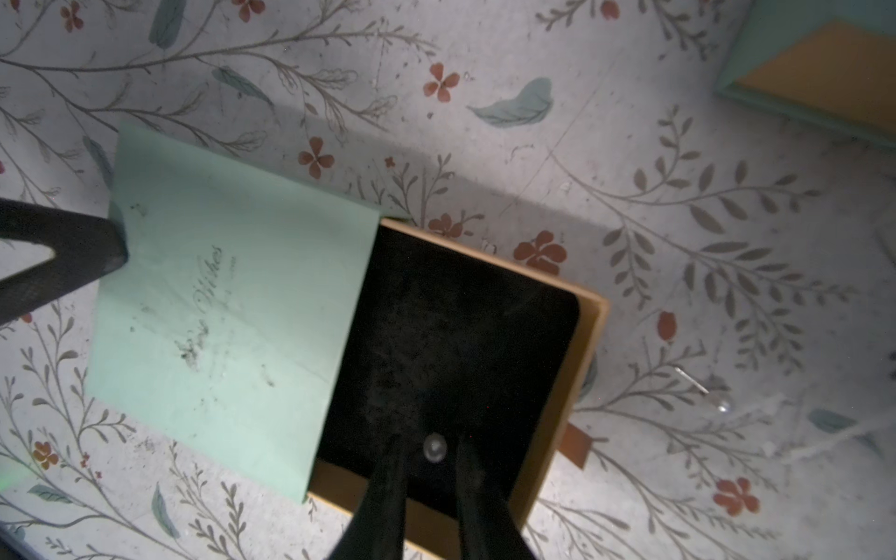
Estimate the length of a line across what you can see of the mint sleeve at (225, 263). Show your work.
Real span ≈ 8.9 cm
Opposite edges: (178, 440), (252, 167)
Apparent span = sqrt((252 - 178)^2 + (440 - 167)^2) = 283 px
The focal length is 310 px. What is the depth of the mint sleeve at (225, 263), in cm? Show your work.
Depth = focal length * real span / apparent span = 310 * 8.9 / 283 = 9.7 cm
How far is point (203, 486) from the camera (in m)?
0.152
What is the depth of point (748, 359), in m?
0.106
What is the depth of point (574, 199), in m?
0.110
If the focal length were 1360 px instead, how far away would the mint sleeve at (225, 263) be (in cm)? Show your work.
Depth = focal length * real span / apparent span = 1360 * 8.9 / 283 = 42.8 cm
